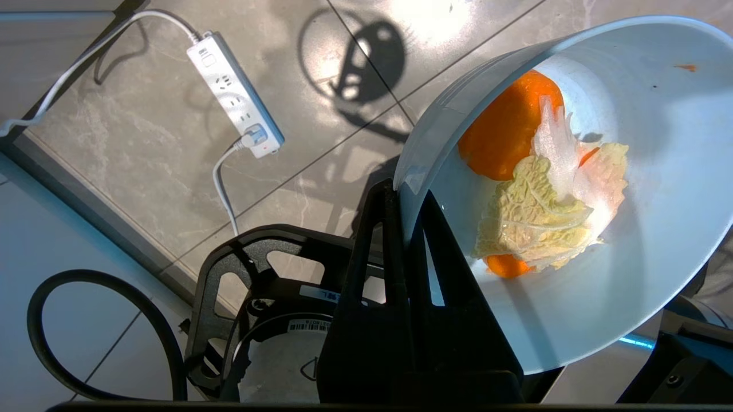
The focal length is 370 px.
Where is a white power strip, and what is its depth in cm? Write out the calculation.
Position in the image: (209, 55)
Opposite edges: (220, 104), (251, 85)
Apparent size = √((251 - 220)² + (104 - 85)²) = 36 px
Real size ≈ 6.2 cm
Depth = focal length × real size / apparent size = 370 × 6.2 / 36 = 63.7 cm
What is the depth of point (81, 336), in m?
0.612
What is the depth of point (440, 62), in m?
0.623
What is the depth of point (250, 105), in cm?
63.2
